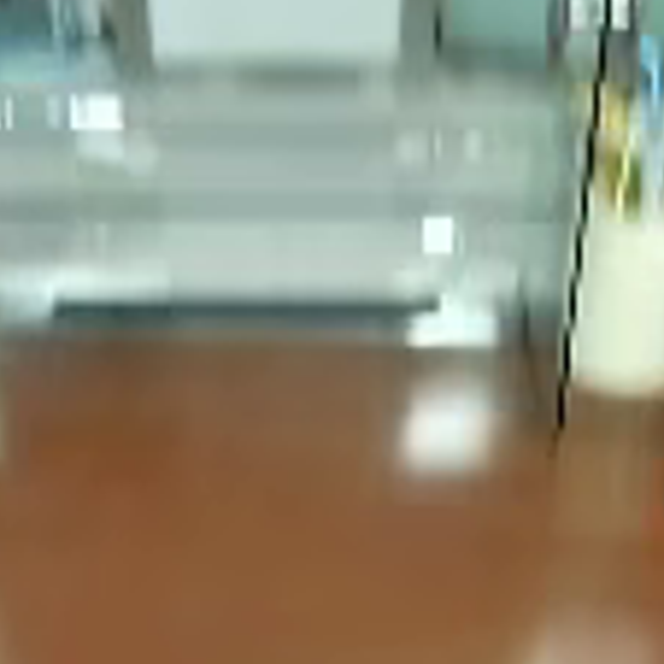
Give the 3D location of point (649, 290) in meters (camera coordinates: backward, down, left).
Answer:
(-1.419, -0.041, -0.327)

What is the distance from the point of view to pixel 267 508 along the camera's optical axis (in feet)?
4.06

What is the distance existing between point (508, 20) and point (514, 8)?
0.01 m

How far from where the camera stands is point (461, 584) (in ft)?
3.75

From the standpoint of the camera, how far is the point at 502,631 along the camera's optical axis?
1093mm

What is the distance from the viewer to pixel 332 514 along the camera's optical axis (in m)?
1.23

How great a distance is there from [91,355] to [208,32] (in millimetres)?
371

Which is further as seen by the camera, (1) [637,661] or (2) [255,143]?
(2) [255,143]

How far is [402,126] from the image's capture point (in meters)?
1.53

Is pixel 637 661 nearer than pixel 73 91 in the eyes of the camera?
Yes

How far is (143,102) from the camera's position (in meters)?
1.52

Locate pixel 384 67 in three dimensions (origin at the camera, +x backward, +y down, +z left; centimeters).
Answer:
(-149.5, -28.2, -5.6)

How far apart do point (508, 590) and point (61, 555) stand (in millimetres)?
391

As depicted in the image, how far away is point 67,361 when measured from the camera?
147.9 cm

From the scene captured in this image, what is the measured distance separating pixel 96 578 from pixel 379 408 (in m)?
0.39

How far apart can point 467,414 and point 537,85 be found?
0.37 metres

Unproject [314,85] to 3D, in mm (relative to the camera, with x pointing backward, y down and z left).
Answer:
(-1510, -267, 20)

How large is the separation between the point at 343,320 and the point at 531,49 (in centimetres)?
35.6

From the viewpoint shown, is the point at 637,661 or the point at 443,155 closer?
the point at 637,661

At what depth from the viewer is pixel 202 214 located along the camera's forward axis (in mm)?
1588

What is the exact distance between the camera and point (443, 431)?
136.8 centimetres
